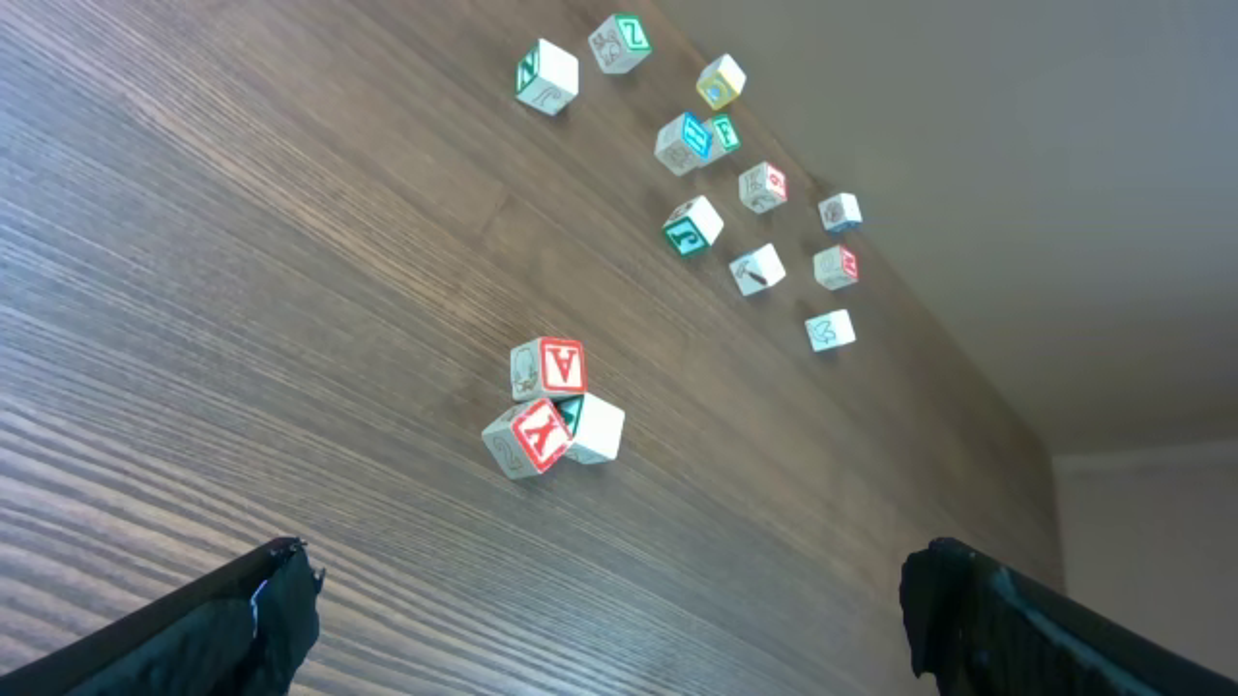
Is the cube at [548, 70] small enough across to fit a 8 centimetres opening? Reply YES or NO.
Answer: YES
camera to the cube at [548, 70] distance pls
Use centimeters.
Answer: 39.1 centimetres
